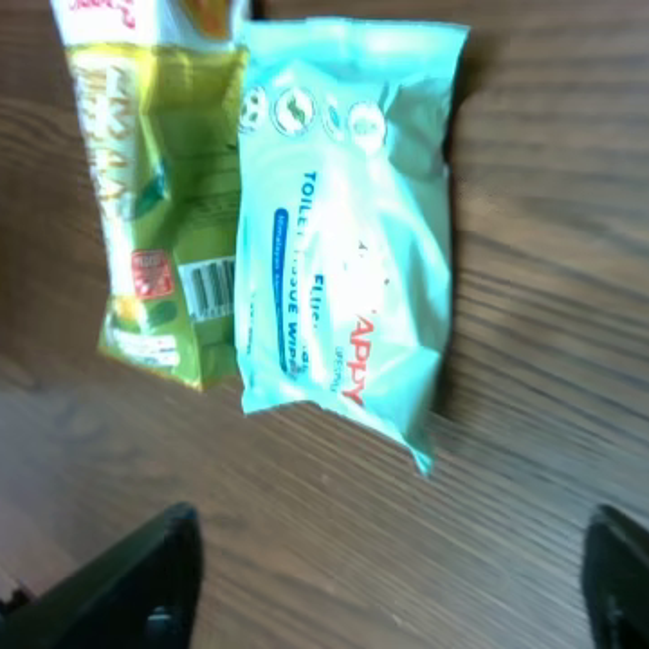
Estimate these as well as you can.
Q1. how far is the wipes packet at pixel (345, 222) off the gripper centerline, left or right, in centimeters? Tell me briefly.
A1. Estimate: 1.2 centimeters to the left.

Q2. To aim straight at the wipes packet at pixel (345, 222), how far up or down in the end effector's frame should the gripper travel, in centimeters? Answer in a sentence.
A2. I'd say 3.0 centimeters up.

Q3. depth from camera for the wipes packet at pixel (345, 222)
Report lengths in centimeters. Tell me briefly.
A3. Depth: 15.7 centimeters.

